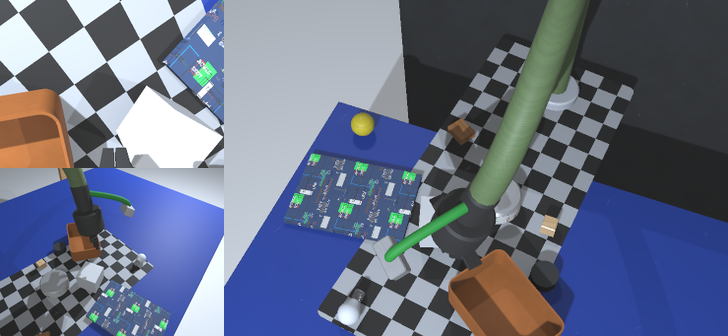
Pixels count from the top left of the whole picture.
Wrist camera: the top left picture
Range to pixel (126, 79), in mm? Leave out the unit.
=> 215
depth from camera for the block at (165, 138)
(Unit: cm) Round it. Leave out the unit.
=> 17
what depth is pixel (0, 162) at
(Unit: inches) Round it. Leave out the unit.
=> 8
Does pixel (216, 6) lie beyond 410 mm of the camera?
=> no
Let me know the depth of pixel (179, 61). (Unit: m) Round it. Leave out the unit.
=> 0.21
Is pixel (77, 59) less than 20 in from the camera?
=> yes
